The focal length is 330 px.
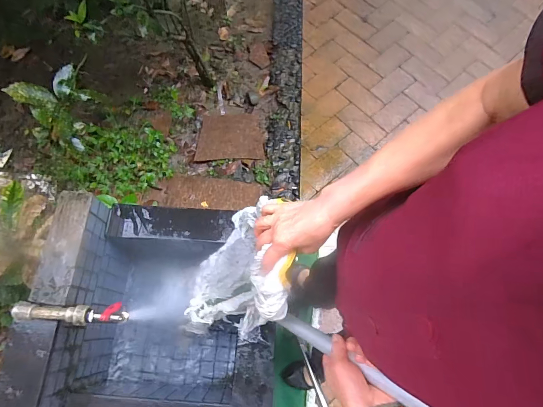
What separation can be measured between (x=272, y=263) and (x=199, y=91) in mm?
1298

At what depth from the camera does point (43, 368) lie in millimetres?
706

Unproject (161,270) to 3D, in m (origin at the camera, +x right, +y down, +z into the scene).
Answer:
(-0.396, 0.240, 1.167)

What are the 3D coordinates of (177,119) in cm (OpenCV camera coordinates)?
(-43.6, -38.6, 149.1)

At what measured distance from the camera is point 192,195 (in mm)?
1384

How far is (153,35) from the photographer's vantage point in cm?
129.9

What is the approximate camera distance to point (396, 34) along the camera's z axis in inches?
67.78

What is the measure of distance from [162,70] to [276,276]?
1.462 metres

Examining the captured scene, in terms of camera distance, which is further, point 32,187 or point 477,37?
point 477,37

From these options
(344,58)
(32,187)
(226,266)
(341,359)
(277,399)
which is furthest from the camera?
(344,58)

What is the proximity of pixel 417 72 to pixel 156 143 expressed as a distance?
1.297 m

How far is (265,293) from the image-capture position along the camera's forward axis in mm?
501

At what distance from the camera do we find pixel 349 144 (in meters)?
1.522

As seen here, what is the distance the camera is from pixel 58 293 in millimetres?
791

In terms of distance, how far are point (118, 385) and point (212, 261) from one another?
614 millimetres

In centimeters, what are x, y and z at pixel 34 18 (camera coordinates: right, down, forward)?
(-102.1, -79.7, 135.3)

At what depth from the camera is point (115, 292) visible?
1.094 m

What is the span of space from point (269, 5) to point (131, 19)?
889mm

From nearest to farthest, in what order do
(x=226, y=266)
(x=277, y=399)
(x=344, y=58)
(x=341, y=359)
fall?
(x=341, y=359) < (x=226, y=266) < (x=277, y=399) < (x=344, y=58)

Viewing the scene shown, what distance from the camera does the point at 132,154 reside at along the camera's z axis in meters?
1.400

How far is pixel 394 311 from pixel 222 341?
100.0 cm

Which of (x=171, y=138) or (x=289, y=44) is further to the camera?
(x=289, y=44)
